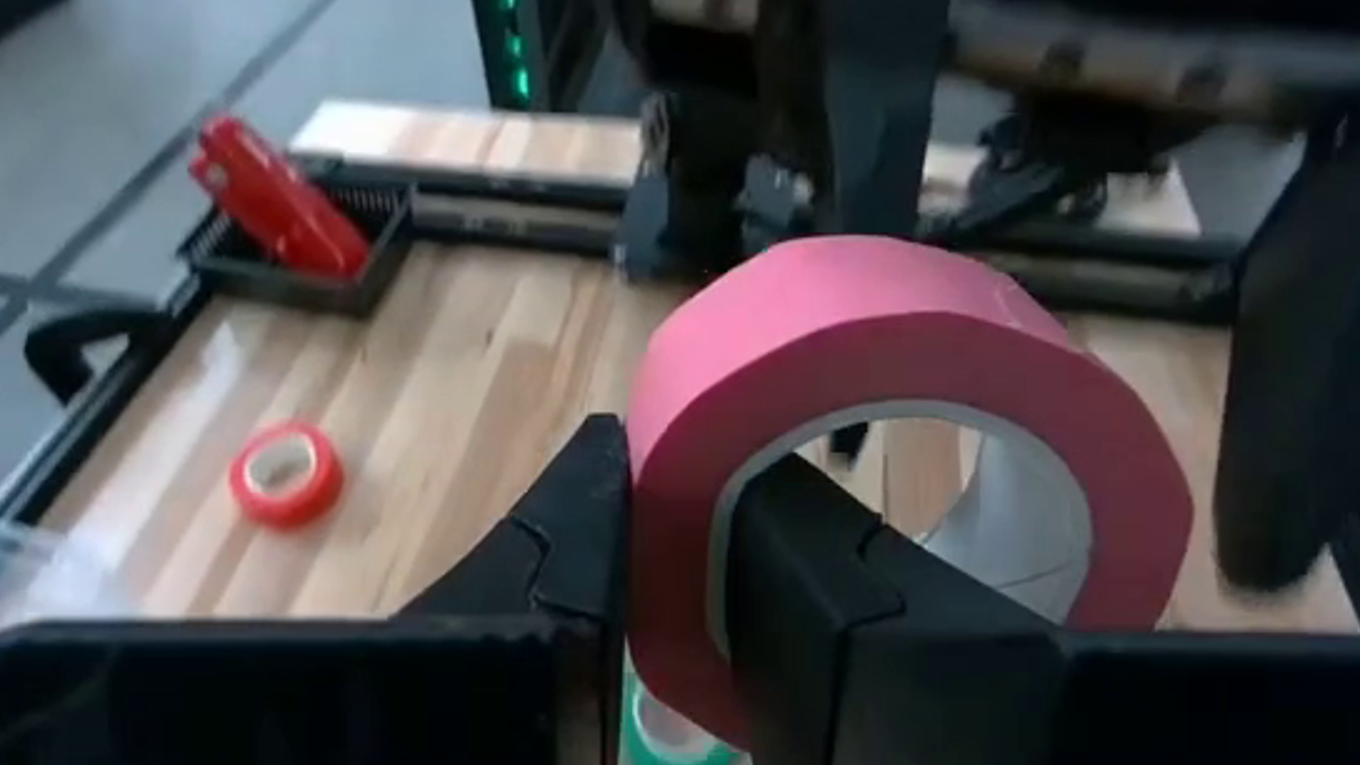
If columns are counted from the image's right edge, is the pink tape roll near column 856, row 321's column number minus the red stapler near column 251, row 181's negative or positive?
Negative.

Suppose the arm on whichever side of the frame is closer handles the red stapler near column 251, row 181. Is that the left-side arm?
Yes.

For someone standing across from the camera and looking straight back at it, is the pink tape roll near column 856, row 321 to the left or right of the red roll near column 283, row 481?
Left.

